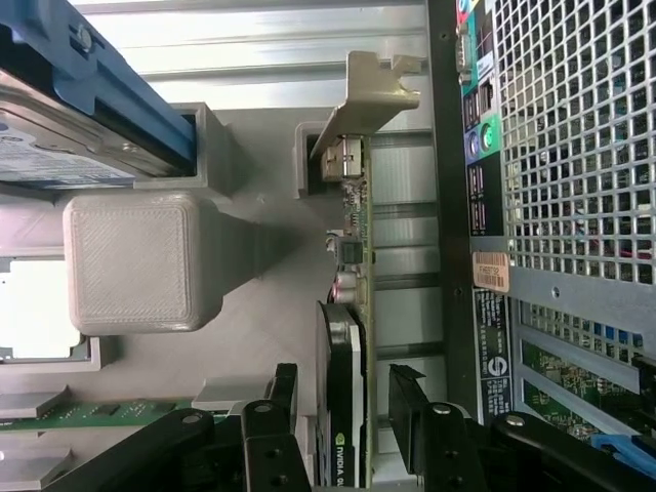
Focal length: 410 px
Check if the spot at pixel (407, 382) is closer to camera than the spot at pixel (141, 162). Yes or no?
Yes.
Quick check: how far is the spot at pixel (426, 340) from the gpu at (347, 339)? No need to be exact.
10 centimeters.
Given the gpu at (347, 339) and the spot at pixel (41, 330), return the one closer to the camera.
The gpu at (347, 339).
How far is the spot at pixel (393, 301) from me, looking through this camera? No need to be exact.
23 centimeters.
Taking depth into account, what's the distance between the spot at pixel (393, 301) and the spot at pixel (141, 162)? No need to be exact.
15 centimeters.
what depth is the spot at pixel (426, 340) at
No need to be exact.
23 centimeters.
